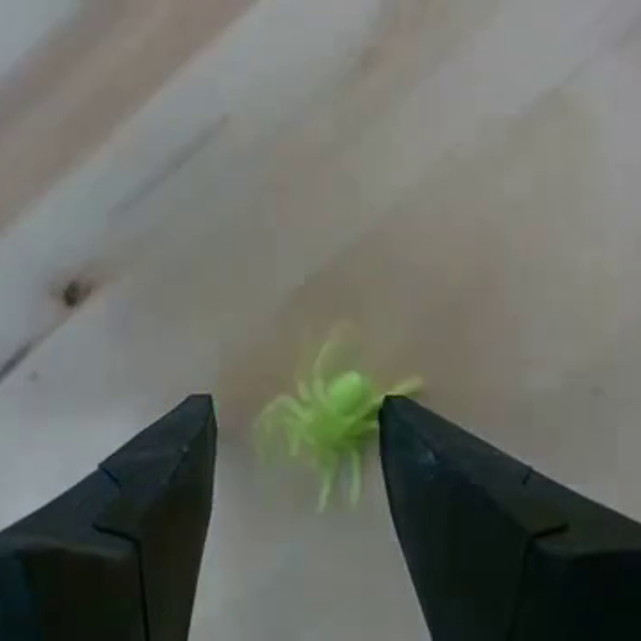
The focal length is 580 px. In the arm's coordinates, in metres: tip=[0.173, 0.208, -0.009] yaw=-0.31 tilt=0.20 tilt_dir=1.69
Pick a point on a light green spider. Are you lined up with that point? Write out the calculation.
Light green spider: pixel (324, 419)
Spot straight below the gripper: (304, 420)
Error right in the image ≈ 0.003 m
Error up in the image ≈ 0.000 m
Image right, in the arm's axes = (cos(yaw), sin(yaw)) = (cos(-0.31), sin(-0.31)) = (0.952, -0.305)
Image up, in the arm's axes = (-sin(yaw), cos(yaw)) = (0.305, 0.952)
Move = error right · image right + error up · image up = 0.003 · (0.952, -0.305) + 0.000 · (0.305, 0.952) = (0.003, -0.001) m
Target = tip + move = (0.173, 0.208) + (0.003, -0.001) = (0.176, 0.207) m
Length of the move = √(0.003² + (-0.001)²) = 0.003 m
Lined up (within 0.02 m)? 0.003 < 0.02, so yes
